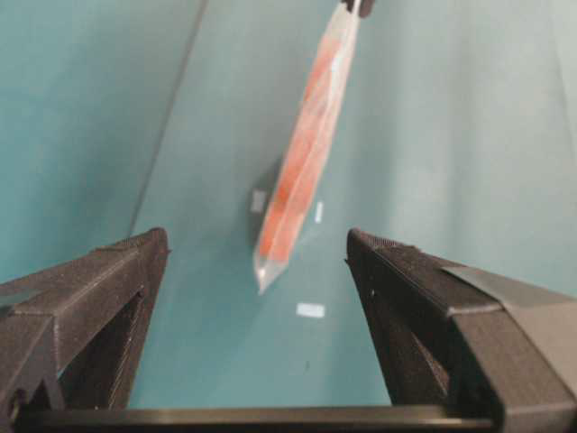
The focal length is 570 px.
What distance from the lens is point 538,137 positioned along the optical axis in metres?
0.469

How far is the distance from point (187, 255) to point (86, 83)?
18.7cm

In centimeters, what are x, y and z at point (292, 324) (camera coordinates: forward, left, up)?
(37.0, -0.9, -7.2)

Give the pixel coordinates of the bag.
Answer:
(303, 153)

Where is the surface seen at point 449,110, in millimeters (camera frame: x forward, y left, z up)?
(480, -143, 86)

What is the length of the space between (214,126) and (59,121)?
4.78 inches

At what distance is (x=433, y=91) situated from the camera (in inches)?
19.38

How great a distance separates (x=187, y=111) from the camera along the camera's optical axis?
1.532ft

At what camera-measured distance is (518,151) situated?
460 millimetres

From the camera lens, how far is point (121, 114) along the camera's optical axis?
460 millimetres

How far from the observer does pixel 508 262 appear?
403 mm

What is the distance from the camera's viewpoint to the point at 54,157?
1.416 ft

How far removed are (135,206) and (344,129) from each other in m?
0.175

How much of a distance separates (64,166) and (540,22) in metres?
0.458

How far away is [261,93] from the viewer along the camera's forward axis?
1.585 feet
